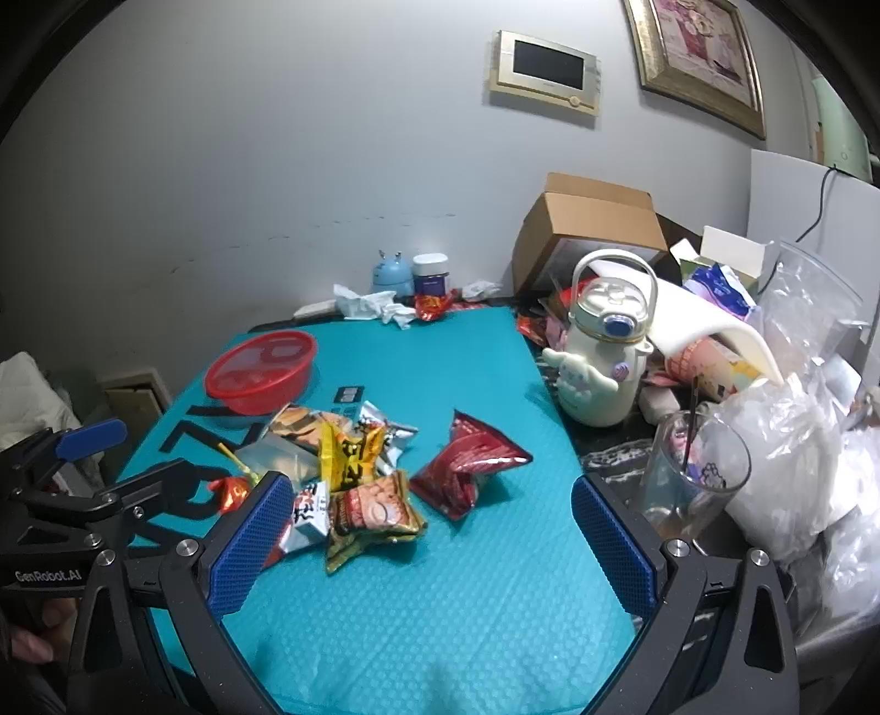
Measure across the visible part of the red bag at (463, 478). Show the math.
True size ≈ 9.1 cm
Endpoints: (440, 512), (497, 430)
Apparent size = √((497 − 440)² + (512 − 430)²) = 100 px
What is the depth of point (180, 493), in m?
0.11
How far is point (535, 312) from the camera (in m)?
0.63
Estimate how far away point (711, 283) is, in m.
0.36
